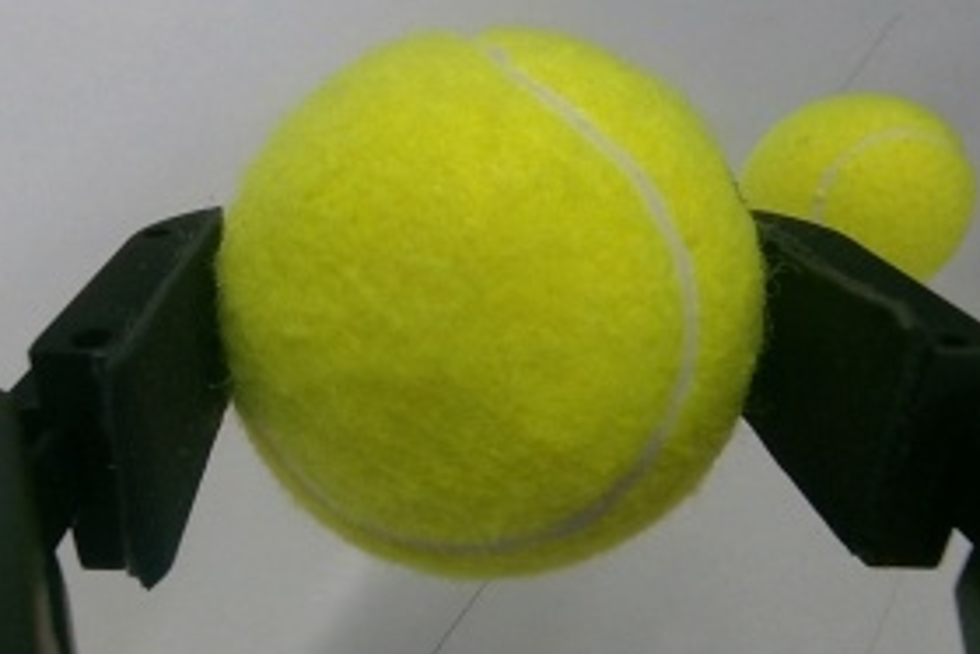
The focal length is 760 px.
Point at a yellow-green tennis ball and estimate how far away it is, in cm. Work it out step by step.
Pixel: (859, 166)
Edges: (775, 130), (972, 213)
Span in the image = sqrt((972 - 775)**2 + (213 - 130)**2) = 214 px
True span ~ 5.9 cm
Depth = focal length * true span / span in the image = 760 * 5.9 / 214 = 21.0 cm
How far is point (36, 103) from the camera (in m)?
0.268
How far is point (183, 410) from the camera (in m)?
0.085
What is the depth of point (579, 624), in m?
0.199
